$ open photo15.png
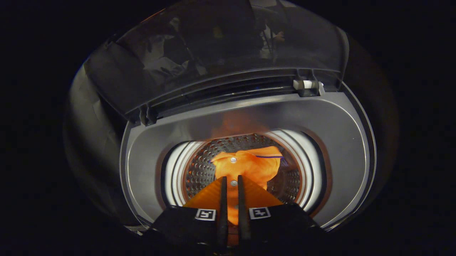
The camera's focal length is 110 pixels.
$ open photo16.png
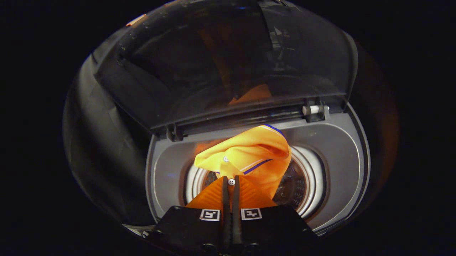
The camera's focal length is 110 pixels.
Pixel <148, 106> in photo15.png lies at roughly 13.8cm from the camera.
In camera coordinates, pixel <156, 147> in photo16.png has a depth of 19.6cm.
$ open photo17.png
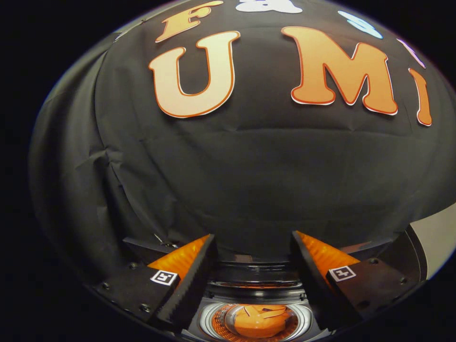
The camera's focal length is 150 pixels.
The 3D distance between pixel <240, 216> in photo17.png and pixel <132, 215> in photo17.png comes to 49.3cm.
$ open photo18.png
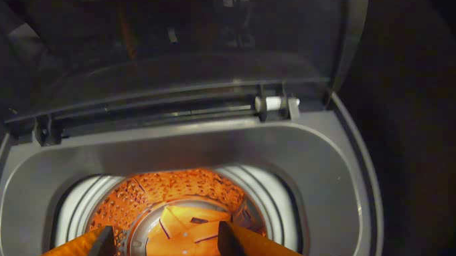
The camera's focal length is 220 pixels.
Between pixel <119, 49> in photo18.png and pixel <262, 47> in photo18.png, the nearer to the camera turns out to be pixel <119, 49> in photo18.png.
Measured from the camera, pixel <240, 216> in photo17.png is 55.4cm away.
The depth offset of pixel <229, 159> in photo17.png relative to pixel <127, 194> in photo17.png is -8.1cm.
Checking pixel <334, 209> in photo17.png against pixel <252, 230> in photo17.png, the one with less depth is pixel <334, 209> in photo17.png.
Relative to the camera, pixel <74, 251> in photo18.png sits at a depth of 7.8cm.
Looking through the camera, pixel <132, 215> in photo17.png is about 56.6cm away.
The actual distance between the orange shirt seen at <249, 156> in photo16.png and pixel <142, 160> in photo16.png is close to 63.5cm.
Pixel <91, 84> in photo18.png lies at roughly 16.4cm from the camera.
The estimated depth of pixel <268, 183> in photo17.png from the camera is 45.4cm.
